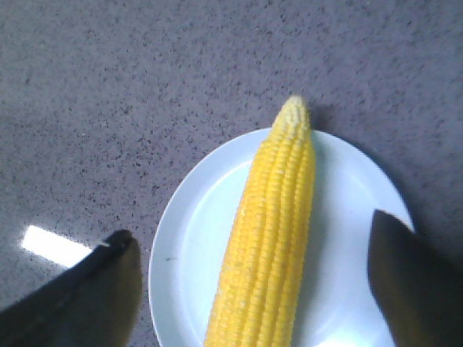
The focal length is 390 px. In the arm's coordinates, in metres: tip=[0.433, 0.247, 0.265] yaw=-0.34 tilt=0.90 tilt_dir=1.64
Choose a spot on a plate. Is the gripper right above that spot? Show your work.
Plate: pixel (339, 315)
Where the gripper would land: (369, 292)
Offset right in the image ≈ -0.019 m
Offset up in the image ≈ -0.012 m
Image right, in the arm's axes = (cos(yaw), sin(yaw)) = (cos(-0.34), sin(-0.34)) = (0.943, -0.333)
Image up, in the arm's axes = (-sin(yaw), cos(yaw)) = (0.333, 0.943)
Move = offset right × image right + offset up × image up = -0.019 × (0.943, -0.333) + (-0.012) × (0.333, 0.943) = (-0.022, -0.005) m
Target = tip + move = (0.433, 0.247) + (-0.022, -0.005) = (0.411, 0.242) m
Length of the move = √((-0.022)² + (-0.005)²) = 0.023 m
Lined up (within 0.02 m)? 0.023 ≥ 0.02, so no
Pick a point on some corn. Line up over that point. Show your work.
Corn: pixel (260, 274)
Where the gripper would land: (369, 292)
Offset right in the image ≈ -0.046 m
Offset up in the image ≈ 0.008 m
Image right, in the arm's axes = (cos(yaw), sin(yaw)) = (cos(-0.34), sin(-0.34)) = (0.943, -0.333)
Image up, in the arm's axes = (-sin(yaw), cos(yaw)) = (0.333, 0.943)
Move = offset right × image right + offset up × image up = -0.046 × (0.943, -0.333) + 0.008 × (0.333, 0.943) = (-0.041, 0.023) m
Target = tip + move = (0.433, 0.247) + (-0.041, 0.023) = (0.392, 0.270) m
Length of the move = √((-0.041)² + 0.023²) = 0.047 m
Lined up before the move (within 0.02 m)? 0.047 ≥ 0.02, so no
